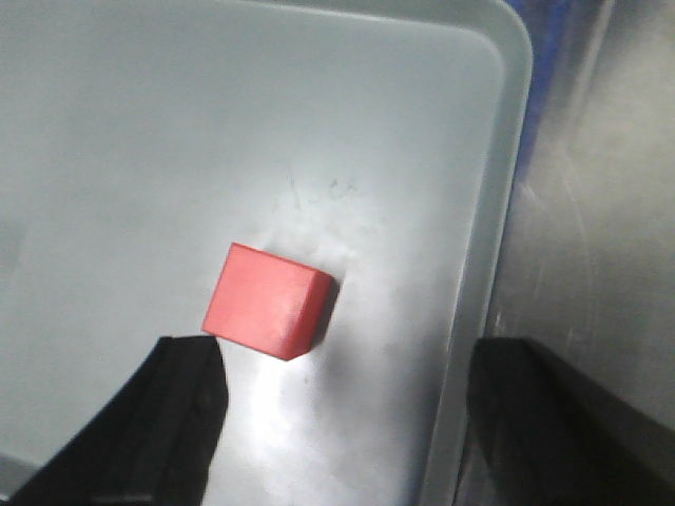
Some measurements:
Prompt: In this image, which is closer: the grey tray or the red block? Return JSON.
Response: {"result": "red block"}

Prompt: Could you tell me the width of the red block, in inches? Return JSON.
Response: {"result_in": 1.6}

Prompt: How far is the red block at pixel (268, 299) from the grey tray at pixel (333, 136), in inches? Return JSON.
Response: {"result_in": 3.4}

